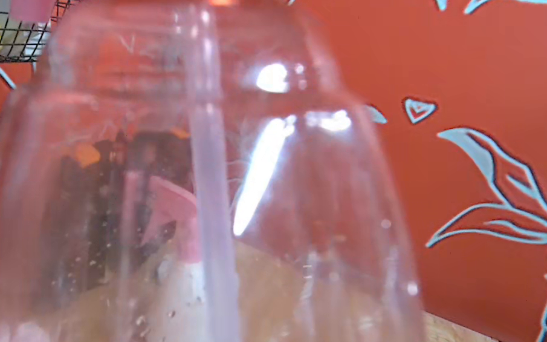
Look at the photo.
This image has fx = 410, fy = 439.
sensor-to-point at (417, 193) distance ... 69.3 cm
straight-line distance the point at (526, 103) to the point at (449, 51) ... 11.5 cm
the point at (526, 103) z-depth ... 63.1 cm
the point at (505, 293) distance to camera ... 68.5 cm
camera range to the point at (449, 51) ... 64.5 cm
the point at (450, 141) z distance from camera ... 66.6 cm
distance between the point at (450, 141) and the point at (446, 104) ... 5.0 cm
